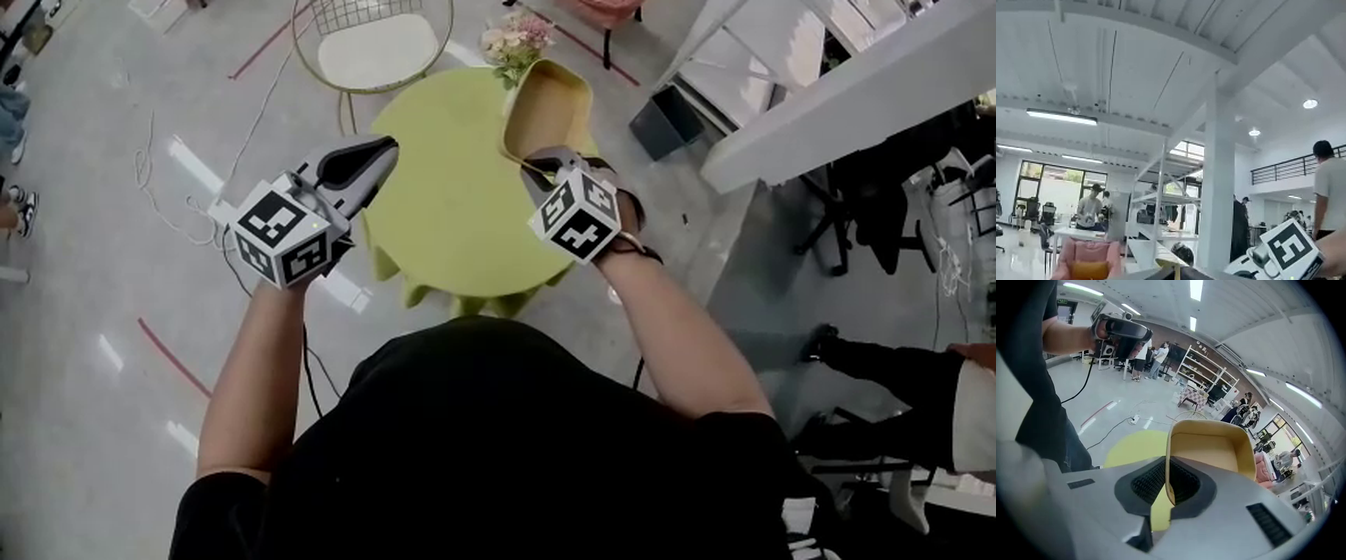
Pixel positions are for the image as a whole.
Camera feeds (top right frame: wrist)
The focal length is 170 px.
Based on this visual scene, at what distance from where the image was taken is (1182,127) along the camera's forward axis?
9.743ft

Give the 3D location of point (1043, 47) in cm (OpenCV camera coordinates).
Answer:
(-154.2, -121.6, 181.5)

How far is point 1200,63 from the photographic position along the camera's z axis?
2.030 metres

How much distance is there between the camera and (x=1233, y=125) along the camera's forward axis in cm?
189.2

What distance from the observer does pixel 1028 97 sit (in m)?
2.714

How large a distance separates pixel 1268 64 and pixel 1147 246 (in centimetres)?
313.7

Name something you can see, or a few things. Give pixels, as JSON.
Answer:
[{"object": "railed mezzanine", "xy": [1301, 167]}]

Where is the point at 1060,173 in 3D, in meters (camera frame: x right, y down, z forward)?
(-3.057, 0.798, 4.227)

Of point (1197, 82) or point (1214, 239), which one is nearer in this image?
point (1214, 239)

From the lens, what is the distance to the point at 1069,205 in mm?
3992

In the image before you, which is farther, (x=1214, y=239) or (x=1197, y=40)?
(x=1197, y=40)

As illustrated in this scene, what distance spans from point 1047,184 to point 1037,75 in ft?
10.164

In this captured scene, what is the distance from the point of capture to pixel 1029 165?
13.793 feet

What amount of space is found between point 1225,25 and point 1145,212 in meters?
3.043

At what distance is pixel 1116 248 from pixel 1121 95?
220.8cm

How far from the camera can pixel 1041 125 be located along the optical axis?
12.186 feet

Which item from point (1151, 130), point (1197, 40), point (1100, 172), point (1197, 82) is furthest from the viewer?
point (1100, 172)

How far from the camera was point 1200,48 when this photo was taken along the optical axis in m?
1.616
